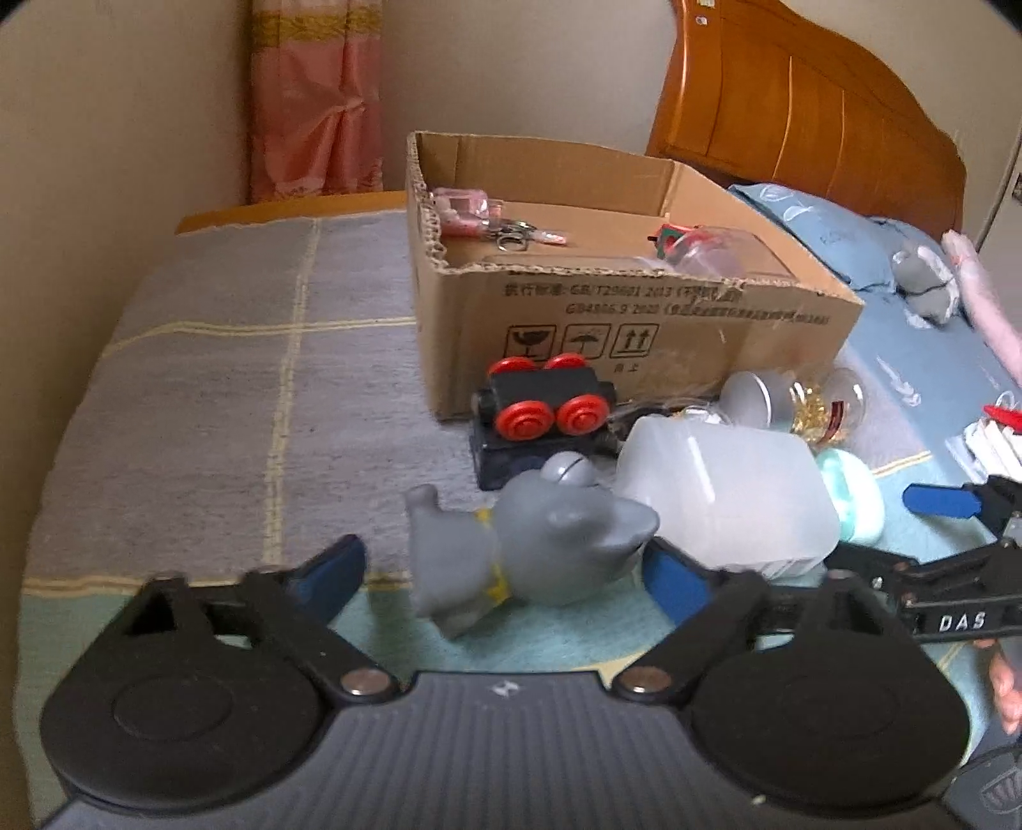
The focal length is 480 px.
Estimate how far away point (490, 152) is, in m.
0.343
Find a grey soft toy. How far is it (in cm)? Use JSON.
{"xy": [555, 537], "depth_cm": 12.1}
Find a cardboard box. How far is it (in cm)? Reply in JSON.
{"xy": [655, 332], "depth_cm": 19.9}
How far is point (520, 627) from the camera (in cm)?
15.7
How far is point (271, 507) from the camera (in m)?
0.170
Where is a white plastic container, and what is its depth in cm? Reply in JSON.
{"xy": [739, 497], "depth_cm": 15.6}
